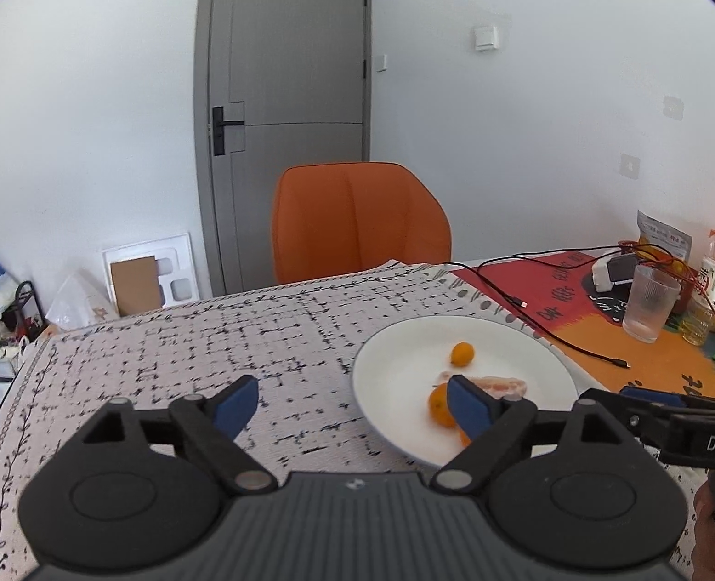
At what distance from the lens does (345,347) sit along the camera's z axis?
14.63 inches

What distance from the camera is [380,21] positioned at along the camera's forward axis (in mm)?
1336

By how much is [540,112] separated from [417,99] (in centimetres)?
62.6

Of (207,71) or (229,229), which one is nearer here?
(207,71)

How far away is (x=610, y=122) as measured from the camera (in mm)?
590

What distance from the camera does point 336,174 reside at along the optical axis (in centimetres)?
80.9

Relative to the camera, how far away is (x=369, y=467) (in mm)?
234

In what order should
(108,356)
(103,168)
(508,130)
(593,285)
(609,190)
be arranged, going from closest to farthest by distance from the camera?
(108,356)
(593,285)
(609,190)
(508,130)
(103,168)

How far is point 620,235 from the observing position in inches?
25.56

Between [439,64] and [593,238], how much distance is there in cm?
87.3

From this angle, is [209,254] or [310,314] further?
[209,254]

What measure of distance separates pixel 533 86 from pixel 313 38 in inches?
44.60

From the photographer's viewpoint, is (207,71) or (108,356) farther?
(207,71)

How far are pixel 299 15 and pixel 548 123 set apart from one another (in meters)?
1.298

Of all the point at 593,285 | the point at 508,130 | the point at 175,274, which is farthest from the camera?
the point at 175,274

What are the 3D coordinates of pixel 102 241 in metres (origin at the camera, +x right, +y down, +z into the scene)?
(-1.216, -0.244, 1.291)

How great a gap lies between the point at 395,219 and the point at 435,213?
0.105 metres

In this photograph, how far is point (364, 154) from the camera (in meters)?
1.720

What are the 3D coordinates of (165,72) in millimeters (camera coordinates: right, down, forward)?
(-862, -992, 1130)

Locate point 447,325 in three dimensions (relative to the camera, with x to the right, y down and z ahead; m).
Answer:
(0.098, 0.038, 0.360)

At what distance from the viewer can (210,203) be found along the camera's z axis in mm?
1476

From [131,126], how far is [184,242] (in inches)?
25.00

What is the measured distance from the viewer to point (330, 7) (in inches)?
50.93
